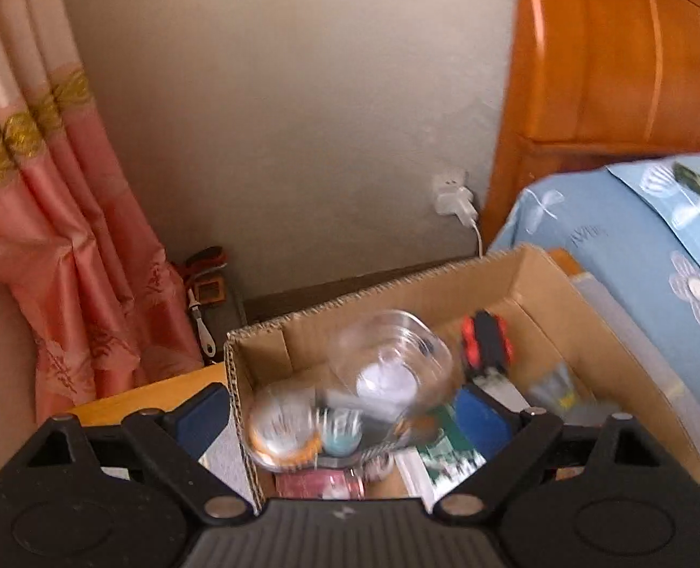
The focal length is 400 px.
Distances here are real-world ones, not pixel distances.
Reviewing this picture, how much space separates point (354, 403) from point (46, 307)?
47.2 cm

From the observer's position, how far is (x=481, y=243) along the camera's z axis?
90.4 cm

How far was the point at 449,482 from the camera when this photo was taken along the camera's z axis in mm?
188

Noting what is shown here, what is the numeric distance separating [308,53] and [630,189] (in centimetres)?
69.1

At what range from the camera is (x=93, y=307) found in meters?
0.458

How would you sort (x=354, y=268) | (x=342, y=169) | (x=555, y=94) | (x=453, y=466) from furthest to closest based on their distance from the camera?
1. (x=354, y=268)
2. (x=342, y=169)
3. (x=555, y=94)
4. (x=453, y=466)

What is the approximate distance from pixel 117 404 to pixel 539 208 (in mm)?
704

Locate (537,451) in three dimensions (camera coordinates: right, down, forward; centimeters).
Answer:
(4.1, 3.6, 7.5)

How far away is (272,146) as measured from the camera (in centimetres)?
73.7

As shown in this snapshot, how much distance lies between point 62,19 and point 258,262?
0.689 meters

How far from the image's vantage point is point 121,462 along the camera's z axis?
0.081 meters

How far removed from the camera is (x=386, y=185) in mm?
875

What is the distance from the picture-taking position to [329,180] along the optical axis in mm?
828

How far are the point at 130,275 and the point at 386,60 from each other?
59.1 centimetres

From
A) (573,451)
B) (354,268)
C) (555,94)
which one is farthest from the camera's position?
(354,268)

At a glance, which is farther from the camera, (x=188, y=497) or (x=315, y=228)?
(x=315, y=228)

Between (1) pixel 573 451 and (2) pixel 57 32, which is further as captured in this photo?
(2) pixel 57 32

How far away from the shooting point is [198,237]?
83.0 cm

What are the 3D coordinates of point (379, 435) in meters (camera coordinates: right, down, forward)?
(0.018, 0.092, 0.231)

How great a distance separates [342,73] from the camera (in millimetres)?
672

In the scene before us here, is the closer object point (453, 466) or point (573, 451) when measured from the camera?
point (573, 451)

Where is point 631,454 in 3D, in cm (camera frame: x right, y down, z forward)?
(7.0, 4.1, 7.4)

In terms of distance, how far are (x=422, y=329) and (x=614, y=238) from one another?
1.678 ft
